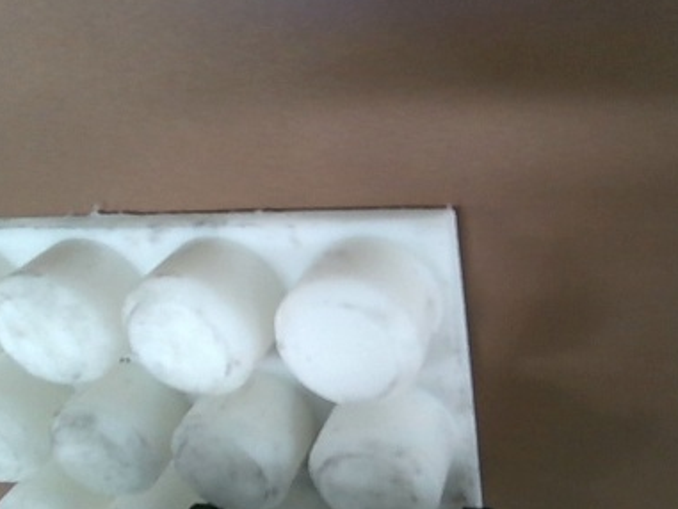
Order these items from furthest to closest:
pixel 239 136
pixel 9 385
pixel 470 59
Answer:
1. pixel 9 385
2. pixel 239 136
3. pixel 470 59

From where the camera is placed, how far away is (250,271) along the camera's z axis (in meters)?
0.133

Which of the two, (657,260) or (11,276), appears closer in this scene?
(657,260)

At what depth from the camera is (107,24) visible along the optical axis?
0.133m

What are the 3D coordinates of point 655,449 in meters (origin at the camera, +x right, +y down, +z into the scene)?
(0.067, 0.041, 0.138)

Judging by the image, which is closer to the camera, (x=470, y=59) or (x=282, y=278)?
(x=470, y=59)

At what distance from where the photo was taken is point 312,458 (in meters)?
0.134

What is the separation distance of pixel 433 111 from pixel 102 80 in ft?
0.215

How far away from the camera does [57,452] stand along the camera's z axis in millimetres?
151

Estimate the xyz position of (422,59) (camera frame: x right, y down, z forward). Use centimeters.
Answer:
(1.4, -3.3, 11.7)

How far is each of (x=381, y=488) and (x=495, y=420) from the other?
0.109ft

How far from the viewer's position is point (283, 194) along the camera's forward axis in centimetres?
13.8

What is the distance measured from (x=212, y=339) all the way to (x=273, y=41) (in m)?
0.054

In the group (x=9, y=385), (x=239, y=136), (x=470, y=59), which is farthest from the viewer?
(x=9, y=385)

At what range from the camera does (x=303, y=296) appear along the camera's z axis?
0.119 m

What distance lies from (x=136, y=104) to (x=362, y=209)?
4.9cm

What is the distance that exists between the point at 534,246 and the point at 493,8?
0.140ft

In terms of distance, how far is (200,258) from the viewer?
0.132 meters

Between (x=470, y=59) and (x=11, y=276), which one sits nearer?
(x=470, y=59)

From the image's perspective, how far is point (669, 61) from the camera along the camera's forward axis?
10.5 cm

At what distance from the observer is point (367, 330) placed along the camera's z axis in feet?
0.381

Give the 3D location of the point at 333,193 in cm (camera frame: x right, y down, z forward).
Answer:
(-0.1, -1.2, 13.4)

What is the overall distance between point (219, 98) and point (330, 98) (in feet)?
0.072
